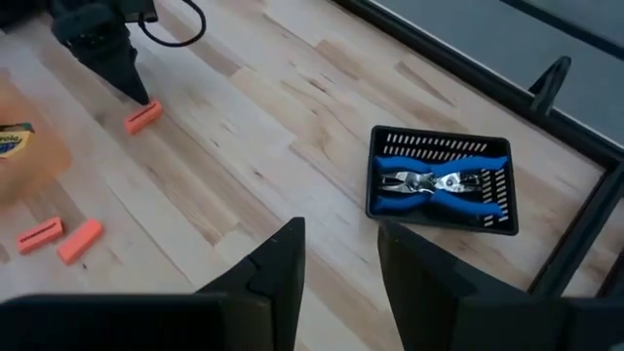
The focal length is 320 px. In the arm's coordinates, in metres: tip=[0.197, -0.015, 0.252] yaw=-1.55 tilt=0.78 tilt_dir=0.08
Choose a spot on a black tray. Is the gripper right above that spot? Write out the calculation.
Black tray: pixel (380, 195)
Going straight down, the gripper lands at: (335, 290)
Gap right in the image: about 0.054 m
Gap up in the image: about 0.105 m
Image right, in the arm's axes = (cos(yaw), sin(yaw)) = (cos(-1.55), sin(-1.55)) = (0.021, -1.000)
Image up, in the arm's axes = (-sin(yaw), cos(yaw)) = (1.000, 0.021)
Move = gap right * image right + gap up * image up = 0.054 * (0.021, -1.000) + 0.105 * (1.000, 0.021) = (0.106, -0.052) m
Target = tip + move = (0.197, -0.015) + (0.106, -0.052) = (0.303, -0.067) m
Distance to move = sqrt(0.106^2 + (-0.052)^2) = 0.118 m
Lined up (within 0.02 m)? 0.118 >= 0.02, so no
